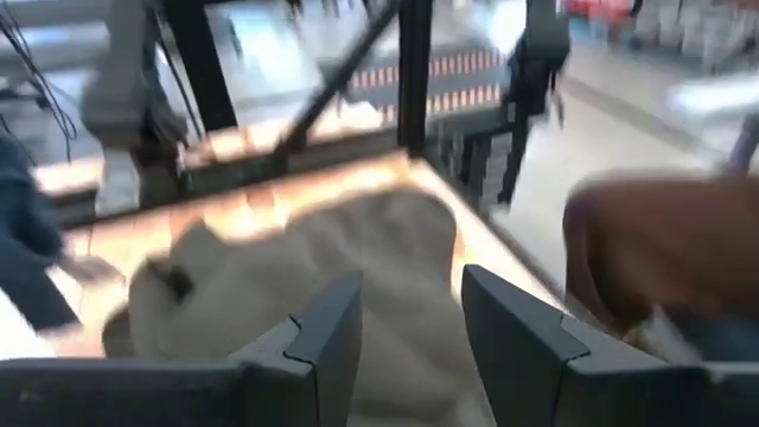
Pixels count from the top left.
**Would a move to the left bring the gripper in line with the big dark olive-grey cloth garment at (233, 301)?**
yes

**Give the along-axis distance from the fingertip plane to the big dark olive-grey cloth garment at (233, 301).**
Roughly 4.5 in ahead of the tips.

